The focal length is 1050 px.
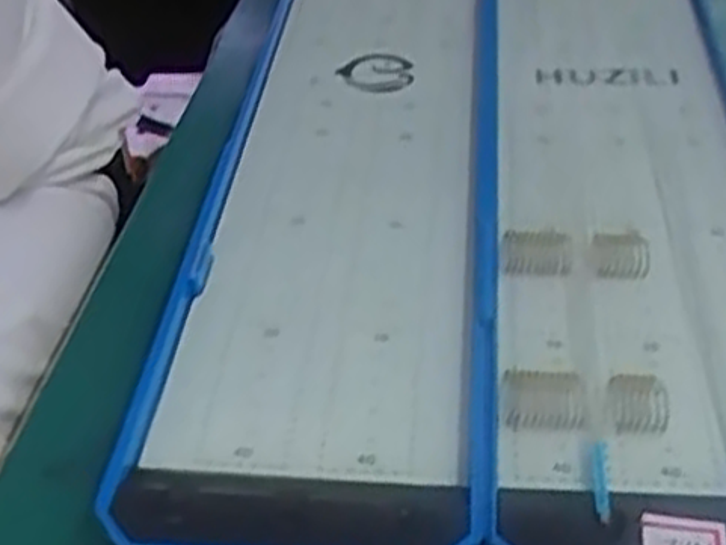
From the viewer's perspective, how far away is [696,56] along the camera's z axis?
0.43 metres

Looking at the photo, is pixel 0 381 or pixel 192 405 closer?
pixel 192 405

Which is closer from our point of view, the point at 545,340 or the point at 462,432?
the point at 462,432

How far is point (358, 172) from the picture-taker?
362 mm

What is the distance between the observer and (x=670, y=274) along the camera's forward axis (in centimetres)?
31.5

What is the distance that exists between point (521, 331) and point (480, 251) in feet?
0.13

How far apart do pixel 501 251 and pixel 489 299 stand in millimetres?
22

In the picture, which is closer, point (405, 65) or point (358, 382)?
point (358, 382)

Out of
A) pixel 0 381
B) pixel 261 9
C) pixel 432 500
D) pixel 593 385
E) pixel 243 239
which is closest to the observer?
pixel 432 500

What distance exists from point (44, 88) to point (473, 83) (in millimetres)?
163

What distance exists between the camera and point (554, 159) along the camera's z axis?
1.182 ft

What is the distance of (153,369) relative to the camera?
28.3cm

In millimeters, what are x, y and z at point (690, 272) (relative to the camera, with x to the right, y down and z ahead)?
(98, 0, 315)

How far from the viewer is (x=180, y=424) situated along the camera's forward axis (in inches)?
10.75

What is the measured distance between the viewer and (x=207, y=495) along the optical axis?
251mm

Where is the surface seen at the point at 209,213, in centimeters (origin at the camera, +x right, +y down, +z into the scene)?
(-4.9, -1.9, 33.7)

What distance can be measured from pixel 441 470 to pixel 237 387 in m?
0.06

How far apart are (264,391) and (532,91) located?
184 mm

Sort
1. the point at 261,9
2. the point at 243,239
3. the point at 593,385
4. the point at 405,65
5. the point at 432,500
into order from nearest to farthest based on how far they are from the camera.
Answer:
the point at 432,500 → the point at 593,385 → the point at 243,239 → the point at 405,65 → the point at 261,9

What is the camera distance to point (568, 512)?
0.801ft

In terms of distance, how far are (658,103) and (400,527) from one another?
0.22m

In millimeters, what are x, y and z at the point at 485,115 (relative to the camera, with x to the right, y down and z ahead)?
(45, -58, 390)

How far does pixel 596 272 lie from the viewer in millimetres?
310
